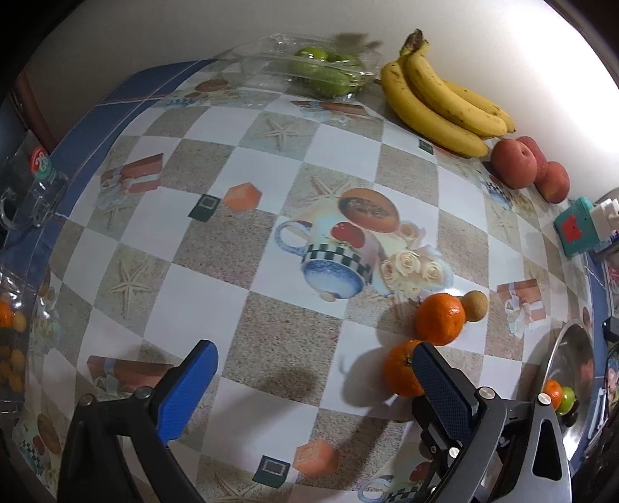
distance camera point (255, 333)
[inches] 5.8 inches
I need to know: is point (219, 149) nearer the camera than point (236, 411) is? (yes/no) No
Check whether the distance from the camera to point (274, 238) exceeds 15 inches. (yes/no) No
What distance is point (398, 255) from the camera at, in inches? 7.0 inches
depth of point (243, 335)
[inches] 5.7 inches
